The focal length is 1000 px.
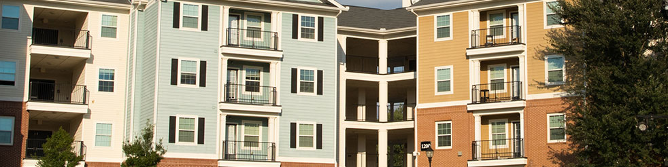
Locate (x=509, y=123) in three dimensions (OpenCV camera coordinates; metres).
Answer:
(8.09, 1.83, 45.95)

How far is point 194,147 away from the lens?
1754 inches

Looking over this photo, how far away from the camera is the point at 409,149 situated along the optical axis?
52.4 m

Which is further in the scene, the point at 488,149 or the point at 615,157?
the point at 488,149

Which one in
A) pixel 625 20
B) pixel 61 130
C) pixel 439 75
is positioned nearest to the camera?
pixel 61 130

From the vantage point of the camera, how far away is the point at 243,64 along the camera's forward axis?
46.6m

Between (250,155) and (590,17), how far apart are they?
16254mm

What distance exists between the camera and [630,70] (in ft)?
129

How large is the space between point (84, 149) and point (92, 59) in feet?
13.6

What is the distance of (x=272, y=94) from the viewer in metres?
46.2

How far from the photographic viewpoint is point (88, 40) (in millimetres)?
45707

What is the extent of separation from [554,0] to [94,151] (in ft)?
71.5

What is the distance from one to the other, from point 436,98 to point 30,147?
18.9 metres

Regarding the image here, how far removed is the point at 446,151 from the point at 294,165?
7.11 meters

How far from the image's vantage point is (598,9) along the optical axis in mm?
40190

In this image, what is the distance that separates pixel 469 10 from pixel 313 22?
7382 millimetres

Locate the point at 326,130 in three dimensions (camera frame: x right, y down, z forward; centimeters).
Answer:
(-36, 223, 4727)

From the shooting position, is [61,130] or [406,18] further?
[406,18]

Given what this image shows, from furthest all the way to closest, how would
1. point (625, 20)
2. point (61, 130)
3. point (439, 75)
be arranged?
point (439, 75) → point (625, 20) → point (61, 130)

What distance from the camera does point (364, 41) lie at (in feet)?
177

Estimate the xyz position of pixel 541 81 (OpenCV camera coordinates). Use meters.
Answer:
(9.24, -0.11, 44.55)

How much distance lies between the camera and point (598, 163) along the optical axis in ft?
131

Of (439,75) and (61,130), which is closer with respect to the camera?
(61,130)
